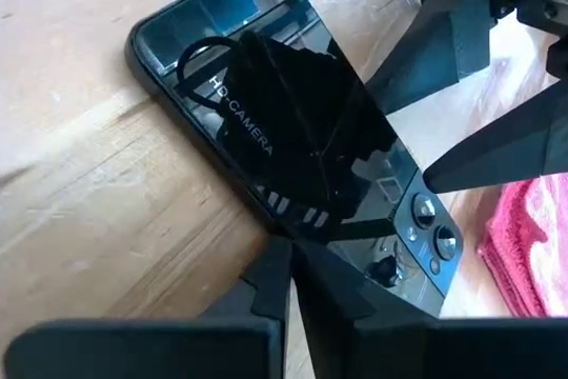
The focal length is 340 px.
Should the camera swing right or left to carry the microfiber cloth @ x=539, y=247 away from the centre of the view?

left

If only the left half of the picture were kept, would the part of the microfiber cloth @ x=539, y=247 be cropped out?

yes

